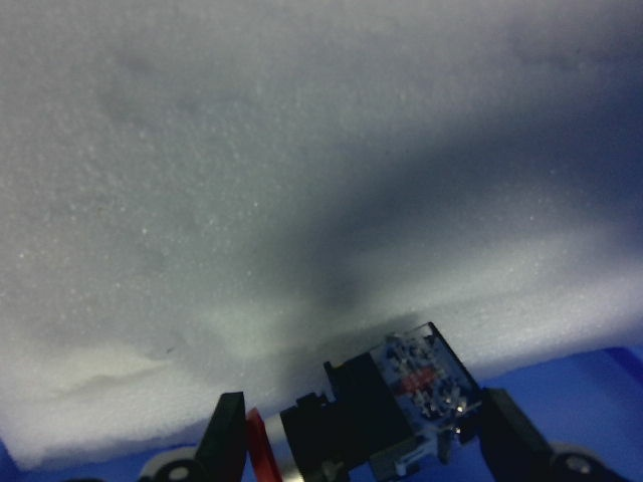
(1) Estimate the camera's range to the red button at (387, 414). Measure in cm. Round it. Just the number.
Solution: 15
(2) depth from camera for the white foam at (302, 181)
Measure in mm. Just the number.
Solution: 154
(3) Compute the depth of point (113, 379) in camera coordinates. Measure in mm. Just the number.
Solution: 176
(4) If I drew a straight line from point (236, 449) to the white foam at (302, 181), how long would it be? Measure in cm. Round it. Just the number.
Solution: 8
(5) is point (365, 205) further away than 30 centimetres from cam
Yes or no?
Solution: no
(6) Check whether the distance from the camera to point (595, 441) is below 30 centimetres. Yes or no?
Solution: yes
